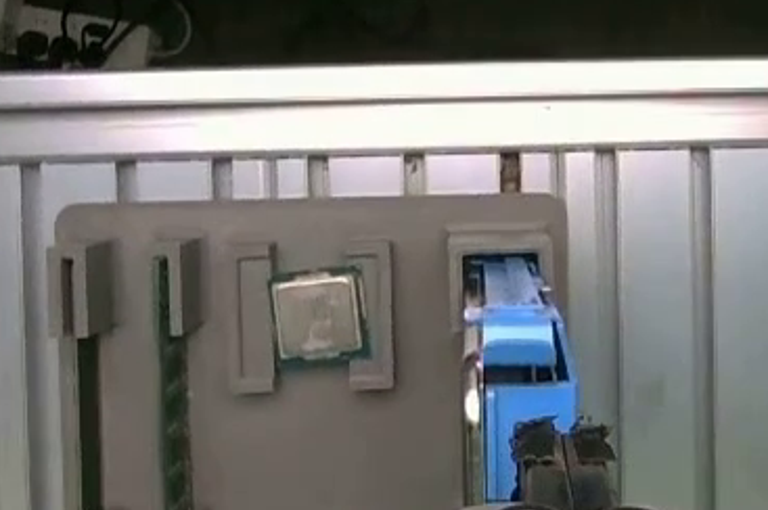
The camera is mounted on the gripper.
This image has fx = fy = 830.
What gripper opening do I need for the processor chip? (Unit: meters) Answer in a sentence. I'd estimate 0.035 m.
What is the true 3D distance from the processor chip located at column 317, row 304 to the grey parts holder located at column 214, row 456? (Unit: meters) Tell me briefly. Somewhere around 0.079 m.
